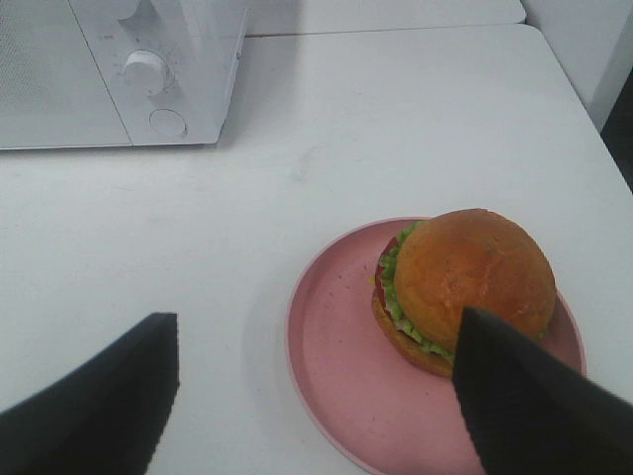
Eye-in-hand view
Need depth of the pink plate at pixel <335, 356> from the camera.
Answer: 37.8 centimetres.
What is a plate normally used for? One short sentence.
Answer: It is used for holding and serving food.
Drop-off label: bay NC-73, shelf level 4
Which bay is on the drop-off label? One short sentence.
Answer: The bay on the label is NC-73.
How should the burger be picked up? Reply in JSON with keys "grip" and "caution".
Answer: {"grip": "hold it gently by opposite sides", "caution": "keep the layers together and avoid squashing it"}
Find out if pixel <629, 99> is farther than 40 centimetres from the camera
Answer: Yes.
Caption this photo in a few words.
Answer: Burger on a pink plate
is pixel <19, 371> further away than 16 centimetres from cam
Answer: Yes.
